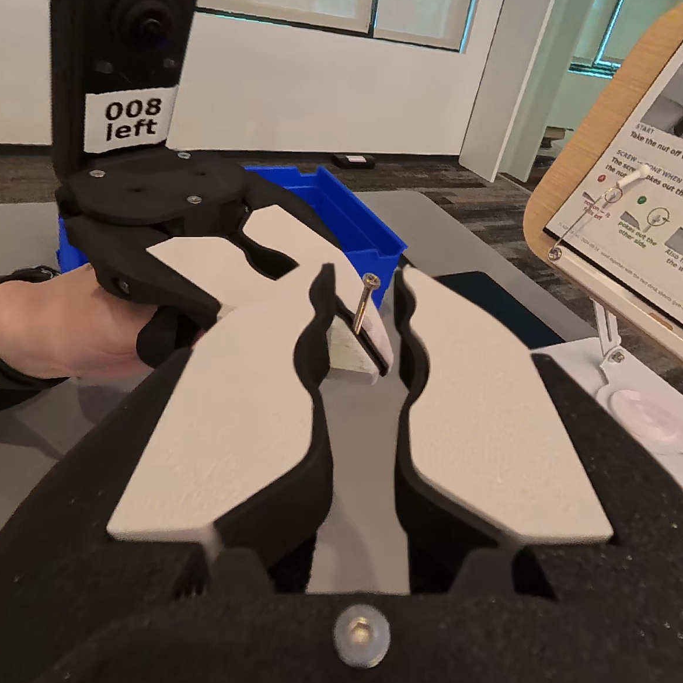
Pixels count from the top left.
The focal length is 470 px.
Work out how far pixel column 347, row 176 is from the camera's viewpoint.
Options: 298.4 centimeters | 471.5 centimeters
298.4 centimeters
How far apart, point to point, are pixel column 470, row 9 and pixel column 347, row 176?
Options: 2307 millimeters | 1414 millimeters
1414 millimeters
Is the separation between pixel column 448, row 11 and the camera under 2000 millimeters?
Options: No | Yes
No
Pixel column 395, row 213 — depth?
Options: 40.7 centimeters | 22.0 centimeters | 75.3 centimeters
75.3 centimeters
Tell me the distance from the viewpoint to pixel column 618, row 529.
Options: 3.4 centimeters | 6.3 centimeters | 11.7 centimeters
6.3 centimeters
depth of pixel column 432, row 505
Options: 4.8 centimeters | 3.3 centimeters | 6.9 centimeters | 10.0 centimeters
6.9 centimeters
